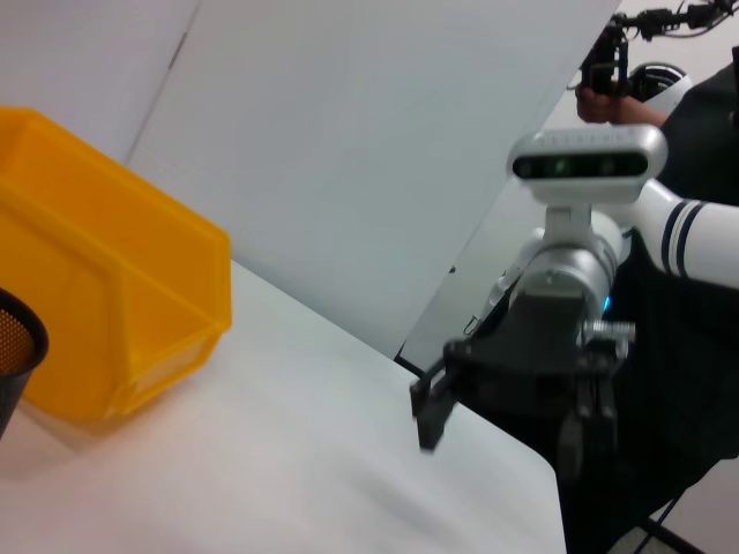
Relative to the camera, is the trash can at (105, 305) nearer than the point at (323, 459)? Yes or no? Yes
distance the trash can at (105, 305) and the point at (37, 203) 7 cm
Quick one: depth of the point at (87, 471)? 40 cm
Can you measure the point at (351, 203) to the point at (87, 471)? 48 cm
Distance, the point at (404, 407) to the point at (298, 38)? 41 cm
